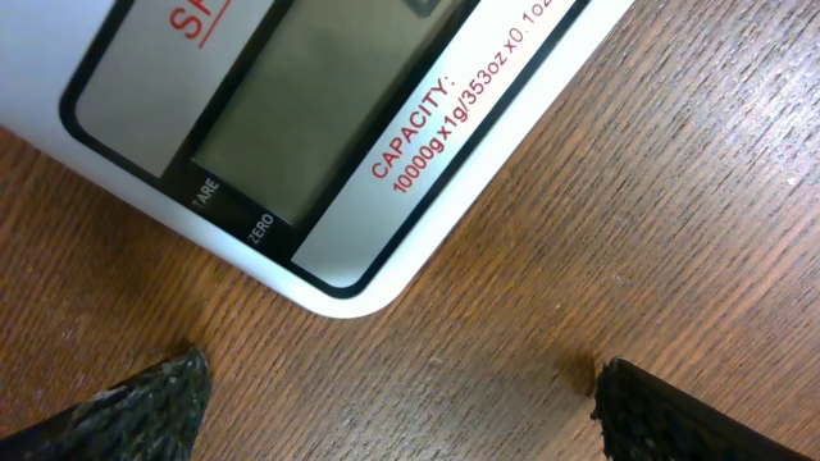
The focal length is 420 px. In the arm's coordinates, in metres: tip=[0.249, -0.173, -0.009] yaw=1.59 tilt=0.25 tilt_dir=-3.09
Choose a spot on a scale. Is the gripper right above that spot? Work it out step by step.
Scale: pixel (305, 126)
Going straight down, the gripper lands at: (407, 368)
Gap right in the image ≈ -0.017 m
Gap up in the image ≈ 0.055 m
Image right, in the arm's axes = (cos(yaw), sin(yaw)) = (cos(1.59), sin(1.59)) = (-0.019, 1.000)
Image up, in the arm's axes = (-sin(yaw), cos(yaw)) = (-1.000, -0.019)
Move = gap right × image right + gap up × image up = -0.017 × (-0.019, 1.000) + 0.055 × (-1.000, -0.019) = (-0.055, -0.018) m
New position = tip + move = (0.249, -0.173) + (-0.055, -0.018) = (0.194, -0.191) m
Length of the move = √((-0.055)² + (-0.018)²) = 0.058 m
Lined up (within 0.02 m)? 0.058 ≥ 0.02, so no
